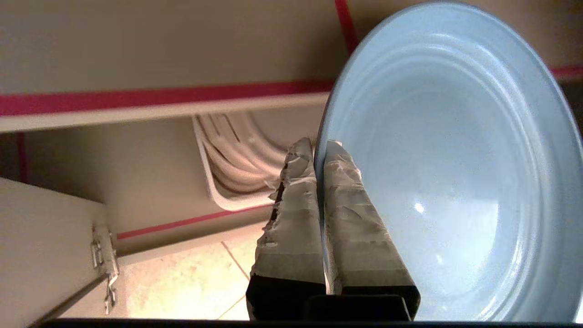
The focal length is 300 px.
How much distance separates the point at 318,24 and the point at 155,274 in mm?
527

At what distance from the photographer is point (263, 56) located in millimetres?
160

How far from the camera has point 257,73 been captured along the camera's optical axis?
15.8cm

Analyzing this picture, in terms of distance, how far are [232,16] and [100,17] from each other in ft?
0.199

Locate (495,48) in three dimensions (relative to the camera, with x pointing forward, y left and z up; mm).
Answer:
(178, -123, 72)

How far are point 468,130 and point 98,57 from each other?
0.693 feet

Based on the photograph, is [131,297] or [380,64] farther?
[131,297]

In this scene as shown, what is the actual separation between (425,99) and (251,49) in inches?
4.23

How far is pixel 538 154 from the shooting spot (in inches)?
7.80

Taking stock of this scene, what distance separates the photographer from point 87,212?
36.2 cm

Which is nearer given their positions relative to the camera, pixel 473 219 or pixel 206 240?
pixel 473 219

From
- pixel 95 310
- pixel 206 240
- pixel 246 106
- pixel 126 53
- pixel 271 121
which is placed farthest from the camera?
pixel 206 240

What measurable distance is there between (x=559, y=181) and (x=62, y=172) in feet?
1.953

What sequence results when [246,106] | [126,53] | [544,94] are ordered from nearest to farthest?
[126,53] → [246,106] → [544,94]

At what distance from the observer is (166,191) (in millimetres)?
515

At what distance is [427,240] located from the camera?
0.602 feet

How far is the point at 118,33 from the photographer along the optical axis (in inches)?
5.18

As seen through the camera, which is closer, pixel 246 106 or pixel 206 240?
pixel 246 106

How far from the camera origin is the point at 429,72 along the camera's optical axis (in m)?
0.177

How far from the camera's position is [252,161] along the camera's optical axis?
0.269m

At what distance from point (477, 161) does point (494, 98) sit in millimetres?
42

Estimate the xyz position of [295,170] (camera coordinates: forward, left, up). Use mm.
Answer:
(110, -1, -1)

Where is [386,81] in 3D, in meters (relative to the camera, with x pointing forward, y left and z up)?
(0.165, -0.053, 0.048)
